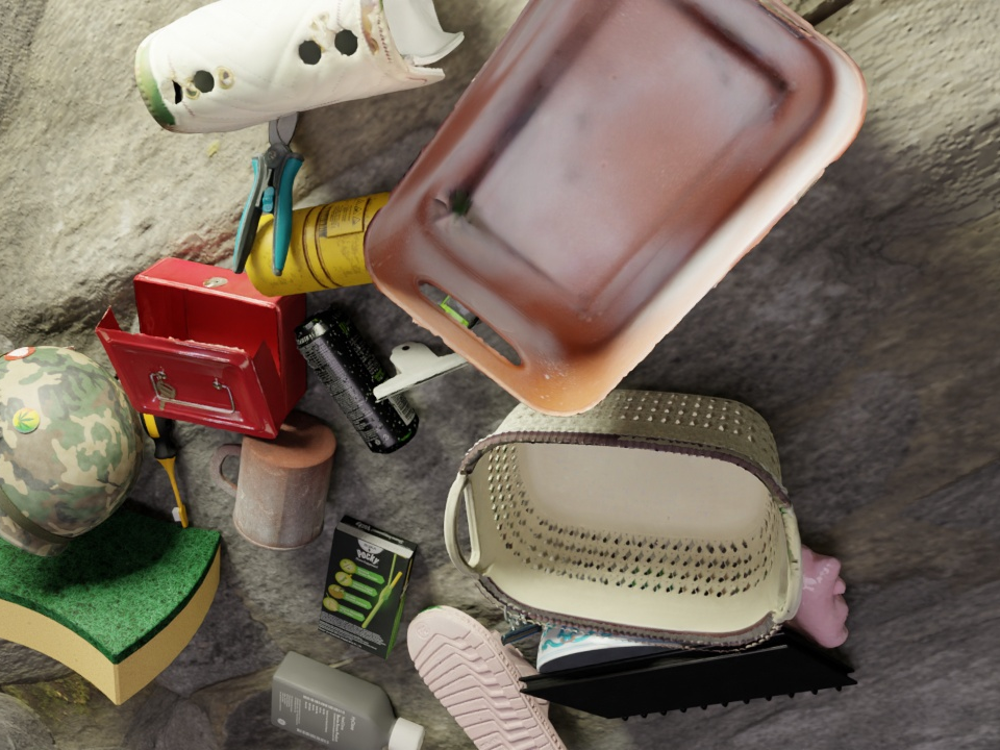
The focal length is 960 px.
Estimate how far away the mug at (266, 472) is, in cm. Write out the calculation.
Edges: (293, 411), (292, 549)
Real size: about 13.2 cm
Size in pixels = sqrt((293 - 292)^2 + (549 - 411)^2) = 138 px
Depth = focal length * real size / size in pixels = 960 * 13.2 / 138 = 91.8 cm
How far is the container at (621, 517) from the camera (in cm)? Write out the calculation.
Edges: (443, 521), (798, 521)
Real size: about 27.5 cm
Size in pixels = 798 - 443 = 355 px
Depth = focal length * real size / size in pixels = 960 * 27.5 / 355 = 74.4 cm
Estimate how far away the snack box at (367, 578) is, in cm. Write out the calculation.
Edges: (377, 528), (350, 643)
Real size: about 12.2 cm
Size in pixels = sqrt((377 - 350)^2 + (643 - 528)^2) = 118 px
Depth = focal length * real size / size in pixels = 960 * 12.2 / 118 = 99.3 cm
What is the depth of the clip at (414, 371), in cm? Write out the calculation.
Edges: (374, 396), (463, 357)
Real size: about 8.3 cm
Size in pixels = sqrt((463 - 374)^2 + (396 - 357)^2) = 97 px
Depth = focal length * real size / size in pixels = 960 * 8.3 / 97 = 82.1 cm
